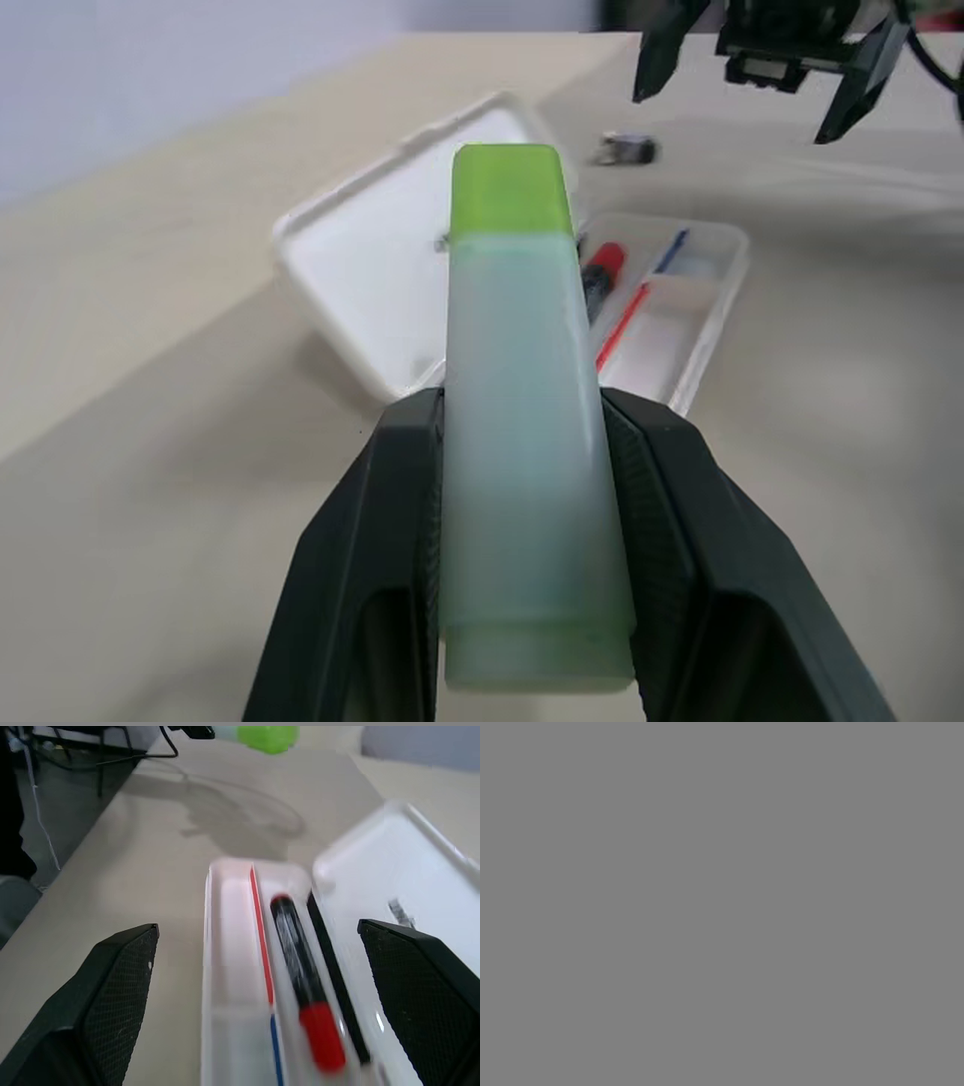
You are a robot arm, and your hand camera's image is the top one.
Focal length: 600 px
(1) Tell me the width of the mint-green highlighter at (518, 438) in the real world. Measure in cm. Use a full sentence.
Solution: In reality, the mint-green highlighter at (518, 438) is 2.3 cm wide.
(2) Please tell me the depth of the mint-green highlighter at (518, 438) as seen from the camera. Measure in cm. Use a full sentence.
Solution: Seen from the camera, the mint-green highlighter at (518, 438) lies at a depth of 8.4 cm.
